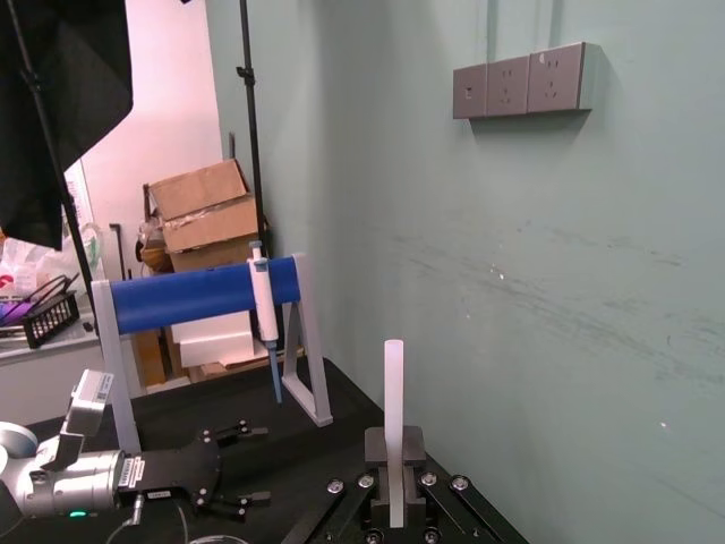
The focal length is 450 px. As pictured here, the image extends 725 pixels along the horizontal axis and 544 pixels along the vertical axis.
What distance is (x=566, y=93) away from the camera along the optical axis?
24.69 inches

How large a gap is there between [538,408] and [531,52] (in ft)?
2.025

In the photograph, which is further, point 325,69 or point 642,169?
point 325,69

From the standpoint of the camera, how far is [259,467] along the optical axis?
25.20 inches

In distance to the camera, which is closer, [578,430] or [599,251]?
[599,251]

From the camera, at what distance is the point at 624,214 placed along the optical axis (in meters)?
0.625

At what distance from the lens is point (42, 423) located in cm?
80.9

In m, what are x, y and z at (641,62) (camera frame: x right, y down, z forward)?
(0.356, -0.280, 0.572)

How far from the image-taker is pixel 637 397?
25.74 inches

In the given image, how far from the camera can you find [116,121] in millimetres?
1136

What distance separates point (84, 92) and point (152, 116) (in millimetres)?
1464

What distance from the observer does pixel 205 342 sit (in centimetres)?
177.5

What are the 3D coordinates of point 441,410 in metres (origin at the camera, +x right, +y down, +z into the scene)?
(0.184, 0.327, 1.105)

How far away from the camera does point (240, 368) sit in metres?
1.826

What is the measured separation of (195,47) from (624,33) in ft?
7.973

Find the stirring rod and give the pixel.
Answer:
(394, 408)

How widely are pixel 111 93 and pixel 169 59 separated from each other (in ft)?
4.924
